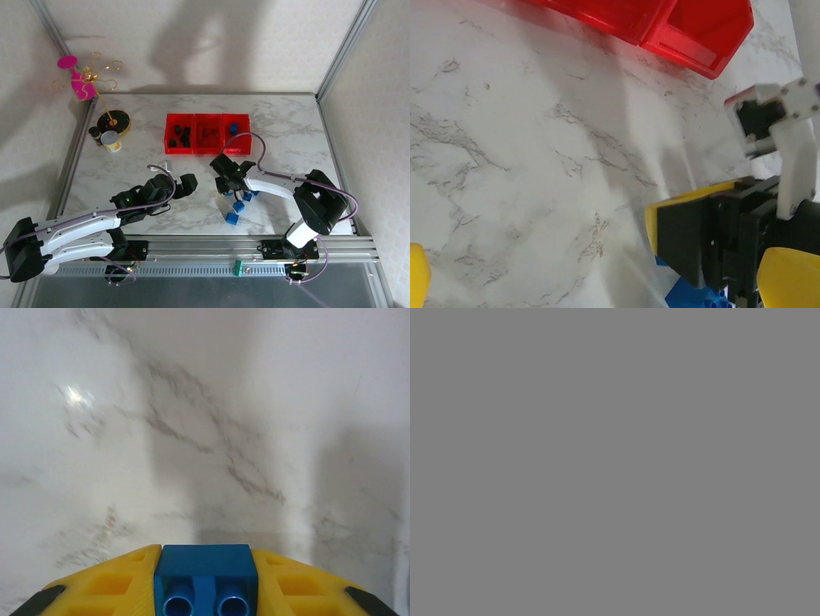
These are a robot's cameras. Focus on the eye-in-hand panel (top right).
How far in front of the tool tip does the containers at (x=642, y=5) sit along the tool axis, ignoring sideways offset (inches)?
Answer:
9.7 inches more.
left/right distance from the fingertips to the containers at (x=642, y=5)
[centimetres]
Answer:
4.0 centimetres right, more or less.
